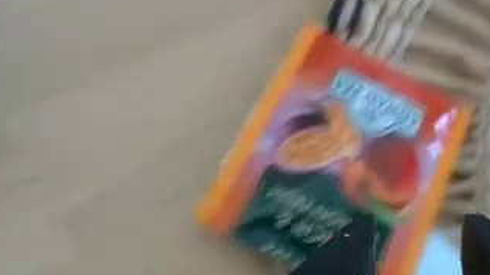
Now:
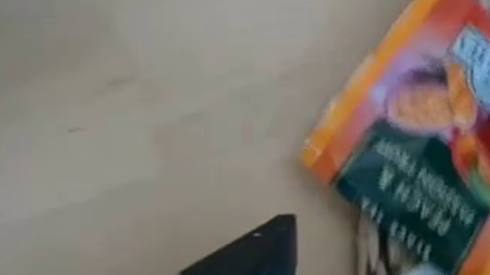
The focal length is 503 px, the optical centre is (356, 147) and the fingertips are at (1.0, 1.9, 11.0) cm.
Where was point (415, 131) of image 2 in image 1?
[305, 171]
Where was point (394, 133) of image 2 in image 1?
[286, 177]
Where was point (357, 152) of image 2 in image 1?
[253, 201]
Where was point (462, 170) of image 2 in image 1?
[357, 198]
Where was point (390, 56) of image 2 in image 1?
[271, 109]
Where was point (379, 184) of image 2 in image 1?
[277, 226]
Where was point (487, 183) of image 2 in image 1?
[383, 204]
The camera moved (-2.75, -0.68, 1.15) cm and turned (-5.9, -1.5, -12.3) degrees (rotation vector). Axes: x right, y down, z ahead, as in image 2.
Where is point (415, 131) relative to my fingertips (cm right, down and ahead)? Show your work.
In image 1: (305, 171)
Lens distortion: small
Without the rotation = (305, 171) rotated by (5.9, 1.5, 12.3) degrees = (320, 110)
Shift in x = 320 − 415 = -95 px
Pixels from centre = 320 − 356 = -36 px
Depth = (focal length × move right − pixels from centre × move ahead) / shift = (503 × (-2.75) − (-36) × 1.15) / (-95) = (-1383.25 − (-41.4)) / (-95) = -1341.85 / (-95) = 14.1 cm
Right of the camera = (x − centre x) × depth / focal length = (415 − 356) × 14.1 / 503 = 1.7 cm
Down from the camera = (y − centre y) × depth / focal length = (131 − 147) × 14.1 / 503 = -0.4 cm
Offset = (right, down, depth) − fingertips = (1.7, -0.4, 14.1) − (1.0, 1.9, 11.0) = (0.7, -2.3, 3.1) cm
If I closed now, would that point be between the fingertips? no
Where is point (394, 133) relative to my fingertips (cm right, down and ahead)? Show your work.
In image 1: (286, 177)
Lens distortion: small
Without the rotation = (286, 177) rotated by (5.9, 1.5, 12.3) degrees = (300, 111)
Shift in x = 300 − 394 = -94 px
Pixels from centre = 300 − 356 = -56 px
Depth = (focal length × move right − pixels from centre × move ahead) / shift = (503 × (-2.75) − (-56) × 1.15) / (-94) = (-1383.25 − (-64.4)) / (-94) = -1318.85 / (-94) = 14.0 cm
Right of the camera = (x − centre x) × depth / focal length = (394 − 356) × 14.0 / 503 = 1.1 cm
Down from the camera = (y − centre y) × depth / focal length = (133 − 147) × 14.0 / 503 = -0.4 cm
Offset = (right, down, depth) − fingertips = (1.1, -0.4, 14.0) − (1.0, 1.9, 11.0) = (0.1, -2.3, 3.0) cm
If I closed now, would that point be between the fingertips? no
